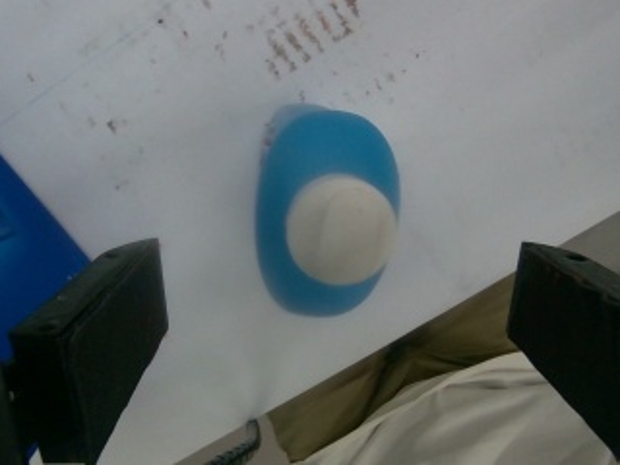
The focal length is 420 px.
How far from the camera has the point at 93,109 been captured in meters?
0.276

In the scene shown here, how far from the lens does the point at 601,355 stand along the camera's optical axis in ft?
0.242

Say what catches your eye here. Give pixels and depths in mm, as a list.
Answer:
- white cap (330,223): 116 mm

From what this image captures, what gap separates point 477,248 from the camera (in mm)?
345

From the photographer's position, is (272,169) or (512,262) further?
(512,262)

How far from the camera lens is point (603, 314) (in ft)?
0.239

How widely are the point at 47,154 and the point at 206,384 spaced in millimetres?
214

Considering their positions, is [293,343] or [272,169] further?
[293,343]

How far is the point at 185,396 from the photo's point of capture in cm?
34.8

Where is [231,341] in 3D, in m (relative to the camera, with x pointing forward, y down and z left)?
(0.340, 0.089, 0.064)

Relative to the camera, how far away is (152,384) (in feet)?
1.117

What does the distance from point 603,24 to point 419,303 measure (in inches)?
9.61

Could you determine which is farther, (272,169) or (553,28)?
(553,28)

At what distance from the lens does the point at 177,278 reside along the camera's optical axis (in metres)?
0.318

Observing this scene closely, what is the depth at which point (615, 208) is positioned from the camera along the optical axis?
1.155 feet

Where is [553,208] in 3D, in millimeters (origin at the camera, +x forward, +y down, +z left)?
(344, -19, -195)

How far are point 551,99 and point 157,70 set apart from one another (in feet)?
0.931

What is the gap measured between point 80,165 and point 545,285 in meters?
0.292
